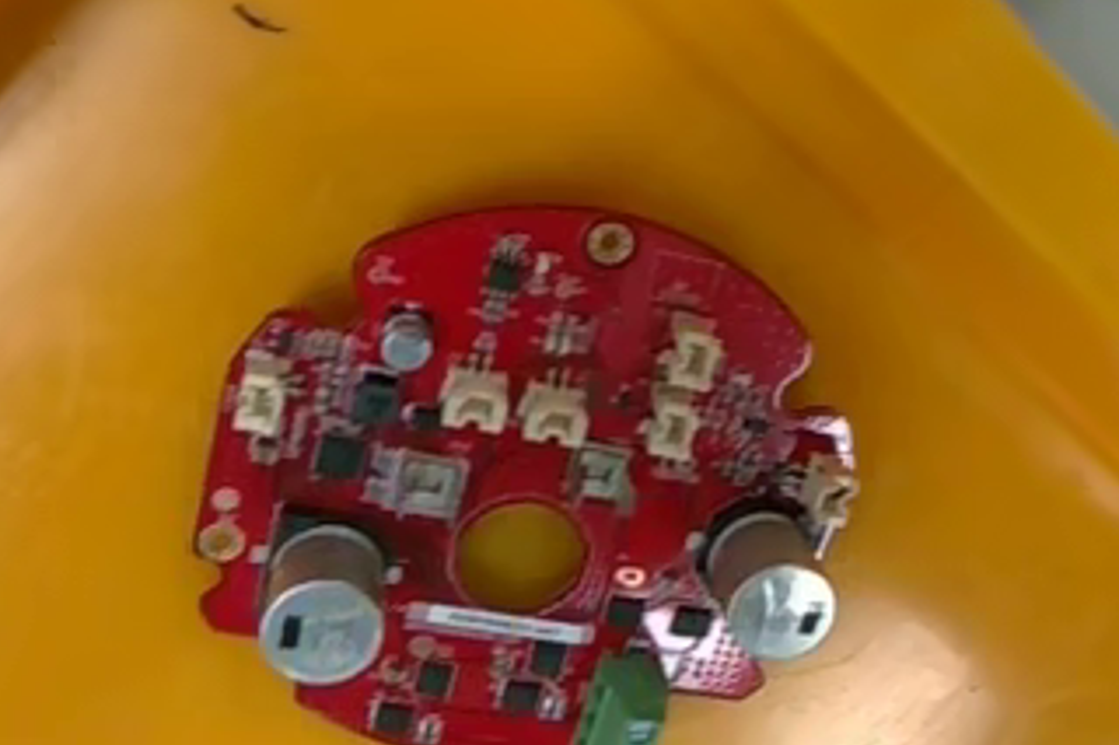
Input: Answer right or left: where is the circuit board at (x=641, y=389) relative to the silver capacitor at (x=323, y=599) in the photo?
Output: right
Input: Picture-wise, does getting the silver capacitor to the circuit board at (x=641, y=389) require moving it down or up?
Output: up
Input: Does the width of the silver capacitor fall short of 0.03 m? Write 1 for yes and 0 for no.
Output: 1
